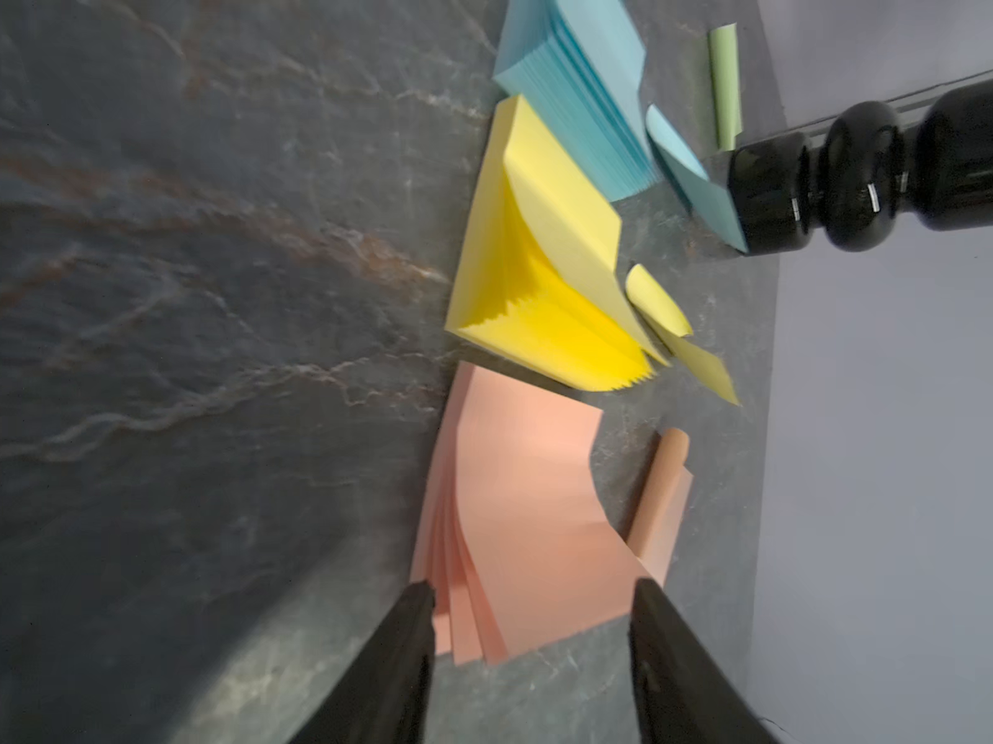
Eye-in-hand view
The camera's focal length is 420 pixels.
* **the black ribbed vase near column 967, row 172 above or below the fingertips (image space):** Above.
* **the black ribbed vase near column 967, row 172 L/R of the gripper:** Right.
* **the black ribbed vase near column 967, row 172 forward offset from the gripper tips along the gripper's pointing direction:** 0.232 m.
